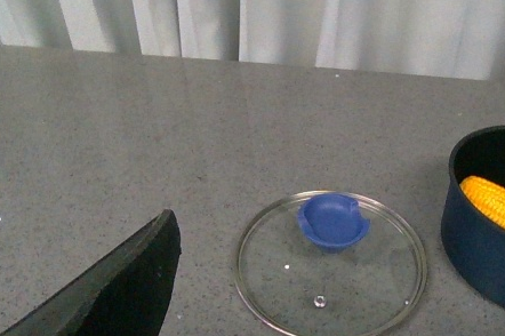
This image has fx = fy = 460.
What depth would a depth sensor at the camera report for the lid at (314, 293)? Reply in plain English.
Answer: Maybe 374 millimeters.
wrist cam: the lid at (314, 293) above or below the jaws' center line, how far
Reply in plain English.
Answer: Approximately 231 millimeters down.
